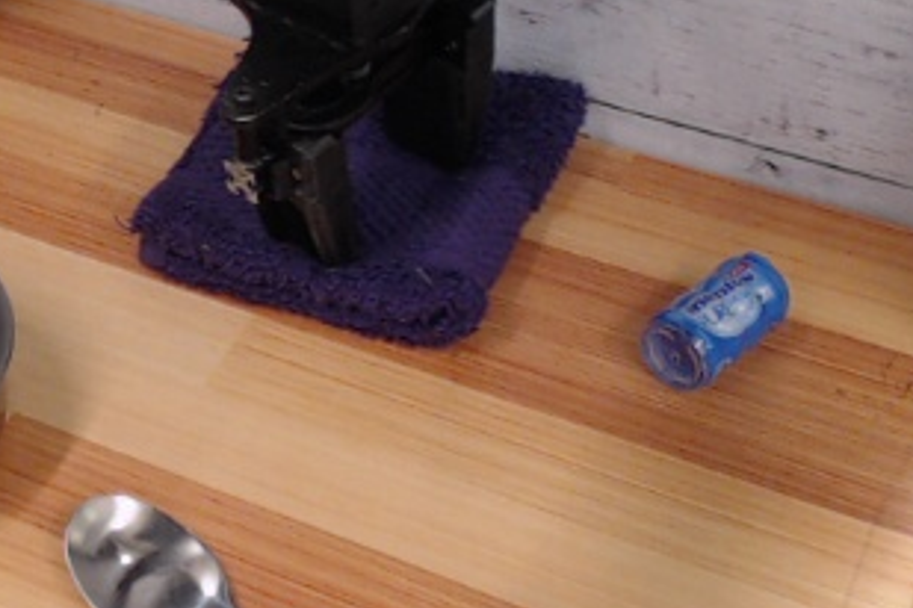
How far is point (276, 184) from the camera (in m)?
0.458
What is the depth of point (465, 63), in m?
0.486
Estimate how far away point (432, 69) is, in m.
0.496
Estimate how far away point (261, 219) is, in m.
0.487
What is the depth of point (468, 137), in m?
0.510
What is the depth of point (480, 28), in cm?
48.4
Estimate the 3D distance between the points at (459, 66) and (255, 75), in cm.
7.1
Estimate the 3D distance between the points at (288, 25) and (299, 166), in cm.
3.8
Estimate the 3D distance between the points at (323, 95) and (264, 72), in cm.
2.6
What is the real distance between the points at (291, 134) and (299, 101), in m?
0.019
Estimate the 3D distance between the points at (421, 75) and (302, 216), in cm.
5.8
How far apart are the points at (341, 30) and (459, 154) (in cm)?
7.6
